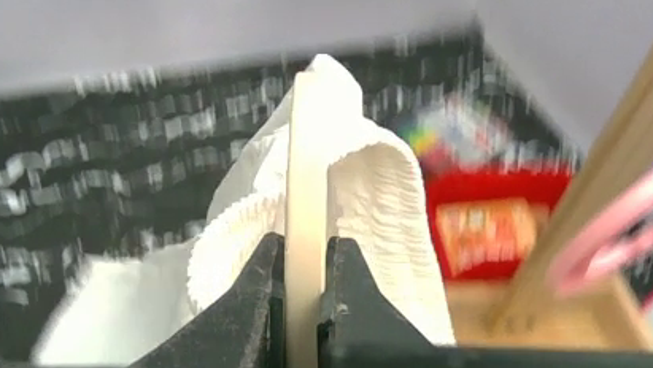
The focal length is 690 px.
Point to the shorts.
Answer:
(380, 210)

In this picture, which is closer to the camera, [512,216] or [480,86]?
[512,216]

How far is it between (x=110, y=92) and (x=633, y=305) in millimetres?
615

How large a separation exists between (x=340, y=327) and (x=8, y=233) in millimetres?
646

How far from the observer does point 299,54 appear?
0.92 m

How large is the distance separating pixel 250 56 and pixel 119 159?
24.3cm

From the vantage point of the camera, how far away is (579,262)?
243 millimetres

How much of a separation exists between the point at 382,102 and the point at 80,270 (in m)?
0.42

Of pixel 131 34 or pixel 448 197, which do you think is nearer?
pixel 448 197

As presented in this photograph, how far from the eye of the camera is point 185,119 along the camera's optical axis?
80.3cm

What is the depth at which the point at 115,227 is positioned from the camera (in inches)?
26.98

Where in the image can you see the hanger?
(305, 162)

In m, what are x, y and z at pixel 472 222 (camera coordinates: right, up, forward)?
(0.155, -0.041, 0.726)

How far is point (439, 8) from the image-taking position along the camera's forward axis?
3.324 feet

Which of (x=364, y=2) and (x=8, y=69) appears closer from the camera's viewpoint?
(x=8, y=69)

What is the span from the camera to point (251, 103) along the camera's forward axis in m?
0.84

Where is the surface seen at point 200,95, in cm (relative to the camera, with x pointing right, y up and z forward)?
(-15.0, 10.7, 83.4)

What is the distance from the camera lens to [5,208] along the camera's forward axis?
67.8 centimetres

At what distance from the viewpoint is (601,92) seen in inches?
33.99
